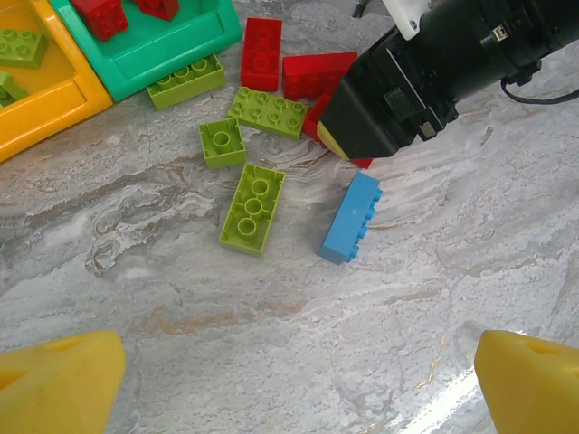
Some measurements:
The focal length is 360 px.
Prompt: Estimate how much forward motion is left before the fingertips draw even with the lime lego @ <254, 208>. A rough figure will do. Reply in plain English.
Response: Roughly 7 inches ahead of the tips.

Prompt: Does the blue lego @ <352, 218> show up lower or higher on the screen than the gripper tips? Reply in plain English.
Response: The blue lego @ <352, 218> is higher in the frame.

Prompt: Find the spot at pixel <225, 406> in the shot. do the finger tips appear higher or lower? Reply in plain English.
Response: In the shot, the finger tips appear higher than the spot at pixel <225, 406>.

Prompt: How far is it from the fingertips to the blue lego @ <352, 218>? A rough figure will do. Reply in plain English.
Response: The fingertips are 7 inches from the blue lego @ <352, 218>.

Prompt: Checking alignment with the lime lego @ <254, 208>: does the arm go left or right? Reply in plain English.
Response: The lime lego @ <254, 208>? left.

